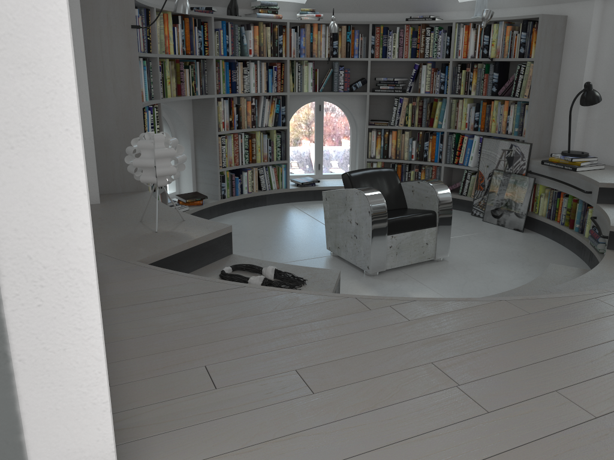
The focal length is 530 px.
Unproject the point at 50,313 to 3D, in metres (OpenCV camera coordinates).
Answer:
(-0.48, 0.18, 0.99)

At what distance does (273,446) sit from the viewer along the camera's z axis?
4.19ft

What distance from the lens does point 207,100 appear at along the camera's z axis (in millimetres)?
5468

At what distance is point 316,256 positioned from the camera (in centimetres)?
456

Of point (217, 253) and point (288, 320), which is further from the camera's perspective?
point (217, 253)

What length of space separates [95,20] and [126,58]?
11.5 inches

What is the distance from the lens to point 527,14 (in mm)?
5431

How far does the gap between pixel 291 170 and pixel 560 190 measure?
2817cm

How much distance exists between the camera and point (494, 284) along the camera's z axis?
3998 mm

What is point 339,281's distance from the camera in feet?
9.32

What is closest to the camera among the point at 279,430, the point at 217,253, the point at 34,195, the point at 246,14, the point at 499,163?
the point at 34,195

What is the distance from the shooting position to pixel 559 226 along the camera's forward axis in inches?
194

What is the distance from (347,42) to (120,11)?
307 centimetres

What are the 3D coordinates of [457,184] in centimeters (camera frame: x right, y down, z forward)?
(171, -33, 604)

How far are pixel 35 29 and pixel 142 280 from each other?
5.01 ft

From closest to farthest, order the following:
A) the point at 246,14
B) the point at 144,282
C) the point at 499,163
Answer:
the point at 144,282 → the point at 499,163 → the point at 246,14

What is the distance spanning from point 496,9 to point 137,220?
4.53 metres

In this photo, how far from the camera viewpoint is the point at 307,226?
17.7ft

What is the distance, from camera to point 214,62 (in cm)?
531

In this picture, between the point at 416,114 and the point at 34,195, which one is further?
the point at 416,114

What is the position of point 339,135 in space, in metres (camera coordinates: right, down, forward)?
(2.05, -4.92, 33.33)

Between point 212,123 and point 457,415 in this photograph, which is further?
point 212,123

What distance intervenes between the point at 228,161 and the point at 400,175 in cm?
206
